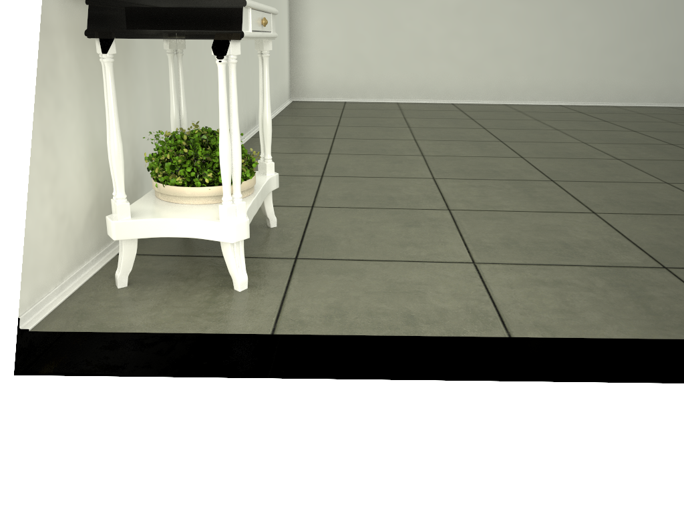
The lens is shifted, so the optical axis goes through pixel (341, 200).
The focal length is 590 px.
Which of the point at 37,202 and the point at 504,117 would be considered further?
the point at 504,117

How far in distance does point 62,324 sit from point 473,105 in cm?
555

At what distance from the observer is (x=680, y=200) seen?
2.71 metres

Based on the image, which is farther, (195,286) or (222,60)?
(195,286)

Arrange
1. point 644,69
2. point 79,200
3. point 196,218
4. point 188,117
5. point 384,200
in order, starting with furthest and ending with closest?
1. point 644,69
2. point 188,117
3. point 384,200
4. point 79,200
5. point 196,218

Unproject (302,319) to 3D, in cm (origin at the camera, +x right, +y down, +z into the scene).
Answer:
(-10, 31, 153)

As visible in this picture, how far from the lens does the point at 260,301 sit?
163 centimetres

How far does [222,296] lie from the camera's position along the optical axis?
1.66 metres

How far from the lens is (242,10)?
1.62m

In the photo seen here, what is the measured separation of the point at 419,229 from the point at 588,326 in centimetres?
85

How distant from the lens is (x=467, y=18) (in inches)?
254

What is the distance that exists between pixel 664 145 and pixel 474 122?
1530 mm

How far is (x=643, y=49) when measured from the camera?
646 cm

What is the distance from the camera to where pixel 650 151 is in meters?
3.92

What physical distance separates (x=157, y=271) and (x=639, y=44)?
6.29 meters

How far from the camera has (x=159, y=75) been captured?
2.42m

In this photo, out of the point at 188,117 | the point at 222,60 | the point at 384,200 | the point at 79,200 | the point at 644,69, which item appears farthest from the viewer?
the point at 644,69

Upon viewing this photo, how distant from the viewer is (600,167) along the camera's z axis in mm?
3405

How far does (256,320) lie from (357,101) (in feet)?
17.6

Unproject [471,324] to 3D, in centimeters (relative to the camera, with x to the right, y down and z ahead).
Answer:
(33, 32, 151)

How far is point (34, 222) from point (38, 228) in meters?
0.02

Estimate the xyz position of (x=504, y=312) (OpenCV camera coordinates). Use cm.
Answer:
(44, 30, 159)

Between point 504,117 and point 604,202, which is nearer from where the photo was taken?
point 604,202
